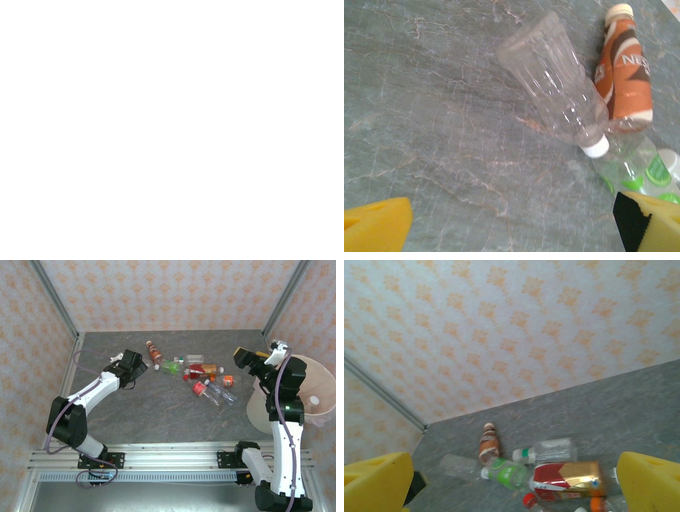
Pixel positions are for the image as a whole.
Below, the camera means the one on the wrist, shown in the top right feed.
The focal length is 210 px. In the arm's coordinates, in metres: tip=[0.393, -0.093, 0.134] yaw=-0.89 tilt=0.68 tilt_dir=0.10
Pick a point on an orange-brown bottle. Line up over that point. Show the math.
Orange-brown bottle: pixel (625, 68)
Going straight down, the gripper lands at: (464, 173)
Gap right in the image ~ 0.162 m
Gap up in the image ~ 0.108 m
Image right, in the arm's axes = (cos(yaw), sin(yaw)) = (cos(-0.89), sin(-0.89)) = (0.629, -0.777)
Image up, in the arm's axes = (-sin(yaw), cos(yaw)) = (0.777, 0.629)
Move = gap right * image right + gap up * image up = 0.162 * (0.629, -0.777) + 0.108 * (0.777, 0.629) = (0.186, -0.058) m
New position = tip + move = (0.393, -0.093) + (0.186, -0.058) = (0.579, -0.151) m
Distance to move = sqrt(0.186**2 + (-0.058)**2) = 0.195 m
Lined up before moving (within 0.02 m)? 0.195 >= 0.02, so no
